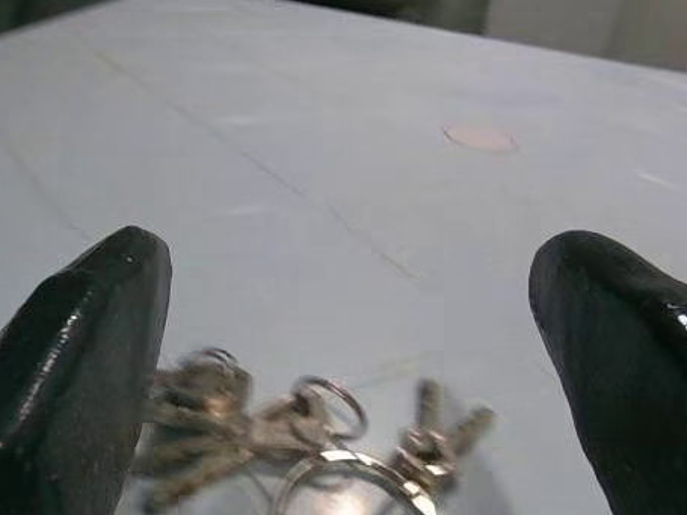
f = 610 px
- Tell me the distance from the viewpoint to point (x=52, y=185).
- 10.2 in.
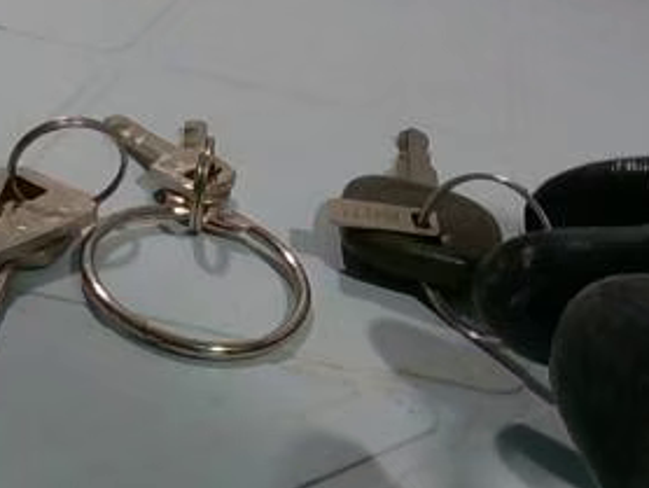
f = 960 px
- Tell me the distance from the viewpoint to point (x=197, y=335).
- 6.0 in.
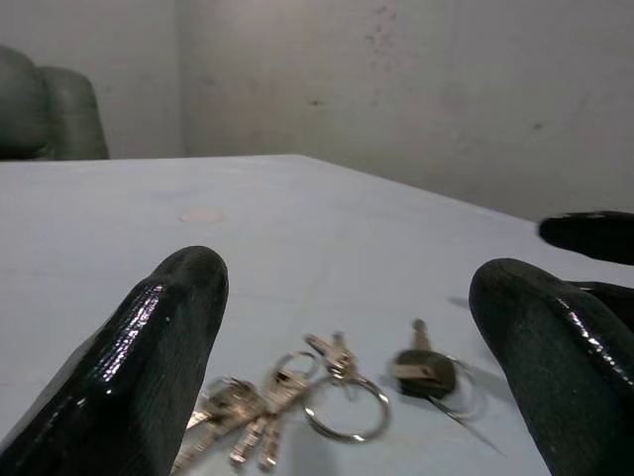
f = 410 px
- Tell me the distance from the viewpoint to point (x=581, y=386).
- 2.5 in.
